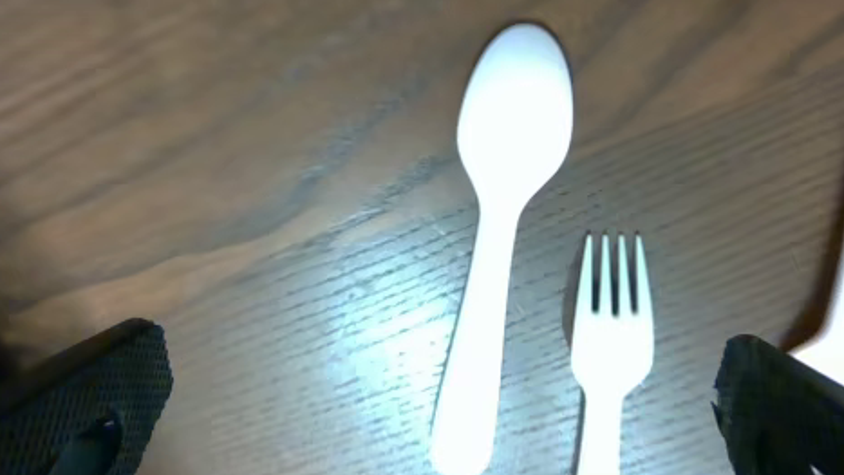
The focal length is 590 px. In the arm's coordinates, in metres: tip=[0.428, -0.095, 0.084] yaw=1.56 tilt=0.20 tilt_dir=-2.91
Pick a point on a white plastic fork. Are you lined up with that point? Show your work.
White plastic fork: at (613, 335)
Going straight down, the gripper lands at: (453, 198)
Error right in the picture ≈ 0.051 m
Error up in the picture ≈ -0.041 m
Picture right, in the arm's axes = (cos(yaw), sin(yaw)) = (cos(1.56), sin(1.56)) = (0.011, 1.000)
Picture up, in the arm's axes = (-sin(yaw), cos(yaw)) = (-1.000, 0.011)
Move = error right × picture right + error up × picture up = 0.051 × (0.011, 1.000) + (-0.041) × (-1.000, 0.011) = (0.042, 0.051) m
New position = tip + move = (0.428, -0.095) + (0.042, 0.051) = (0.470, -0.044) m
Length of the move = √(0.042² + 0.051²) = 0.066 m
Lined up (within 0.02 m)? 0.066 ≥ 0.02, so no
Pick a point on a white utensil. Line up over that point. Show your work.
White utensil: at (517, 100)
Going straight down, the gripper lands at: (453, 198)
Error right in the picture ≈ 0.019 m
Error up in the picture ≈ 0.033 m
Picture right, in the arm's axes = (cos(yaw), sin(yaw)) = (cos(1.56), sin(1.56)) = (0.011, 1.000)
Picture up, in the arm's axes = (-sin(yaw), cos(yaw)) = (-1.000, 0.011)
Move = error right × picture right + error up × picture up = 0.019 × (0.011, 1.000) + 0.033 × (-1.000, 0.011) = (-0.033, 0.019) m
New position = tip + move = (0.428, -0.095) + (-0.033, 0.019) = (0.395, -0.076) m
Length of the move = √((-0.033)² + 0.019²) = 0.038 m
Lined up before the move (within 0.02 m)? 0.038 ≥ 0.02, so no
